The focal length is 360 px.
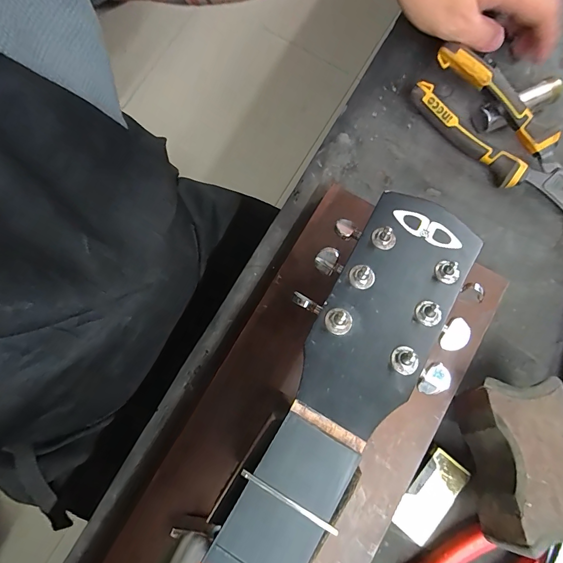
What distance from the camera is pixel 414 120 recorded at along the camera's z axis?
34.7 cm

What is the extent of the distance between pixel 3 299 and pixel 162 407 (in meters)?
0.179

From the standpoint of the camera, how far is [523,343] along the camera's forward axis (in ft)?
0.990

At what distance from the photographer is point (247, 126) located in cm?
138.4

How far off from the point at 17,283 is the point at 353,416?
0.599 ft

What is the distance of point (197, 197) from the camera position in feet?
1.655

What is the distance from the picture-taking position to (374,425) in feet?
0.606

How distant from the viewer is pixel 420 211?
240mm

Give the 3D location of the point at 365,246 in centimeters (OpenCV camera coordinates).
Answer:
(5.6, -2.3, 23.2)

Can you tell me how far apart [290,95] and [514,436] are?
127.9cm

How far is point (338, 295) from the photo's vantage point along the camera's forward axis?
0.213 metres

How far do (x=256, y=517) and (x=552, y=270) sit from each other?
12.68 inches

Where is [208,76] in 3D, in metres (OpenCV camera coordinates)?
(-0.259, -0.739, 1.323)

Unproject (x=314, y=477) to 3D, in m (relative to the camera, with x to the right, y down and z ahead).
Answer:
(0.016, 0.096, 0.174)

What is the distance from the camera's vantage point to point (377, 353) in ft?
0.658

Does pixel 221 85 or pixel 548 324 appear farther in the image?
pixel 221 85

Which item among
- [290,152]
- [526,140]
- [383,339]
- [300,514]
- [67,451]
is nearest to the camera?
[300,514]

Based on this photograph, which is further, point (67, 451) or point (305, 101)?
point (305, 101)

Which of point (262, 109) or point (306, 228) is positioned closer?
point (306, 228)

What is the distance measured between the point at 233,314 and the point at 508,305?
0.807ft

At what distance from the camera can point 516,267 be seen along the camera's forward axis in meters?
0.318

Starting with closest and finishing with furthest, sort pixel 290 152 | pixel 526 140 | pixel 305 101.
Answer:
1. pixel 526 140
2. pixel 305 101
3. pixel 290 152

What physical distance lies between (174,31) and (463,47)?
1.273 meters
